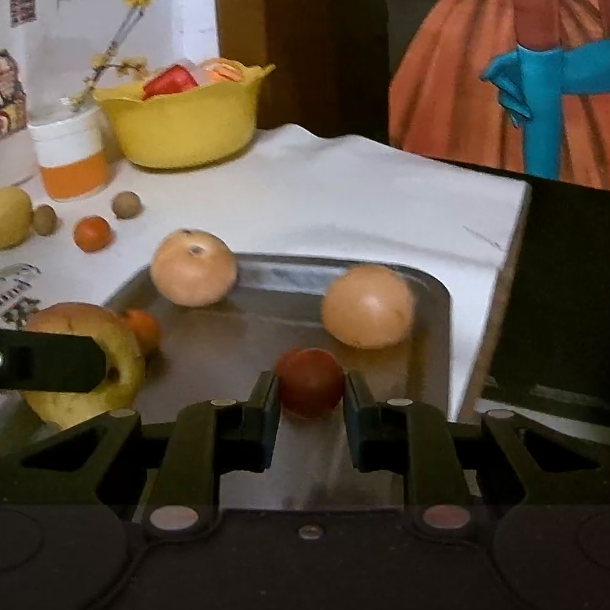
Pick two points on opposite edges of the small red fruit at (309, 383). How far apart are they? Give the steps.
Physical size ≈ 2.2 cm
Endpoints: (309, 348), (309, 419)
Apparent size = 419 - 348 = 71 px
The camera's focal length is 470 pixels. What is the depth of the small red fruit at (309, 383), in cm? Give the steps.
Depth = focal length × physical size / apparent size = 470 × 2.2 / 71 = 14.6 cm
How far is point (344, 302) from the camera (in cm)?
23.6
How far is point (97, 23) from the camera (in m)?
0.484
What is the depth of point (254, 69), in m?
0.560
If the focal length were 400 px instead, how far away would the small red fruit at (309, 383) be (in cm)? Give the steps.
Depth = focal length × physical size / apparent size = 400 × 2.2 / 71 = 12.4 cm
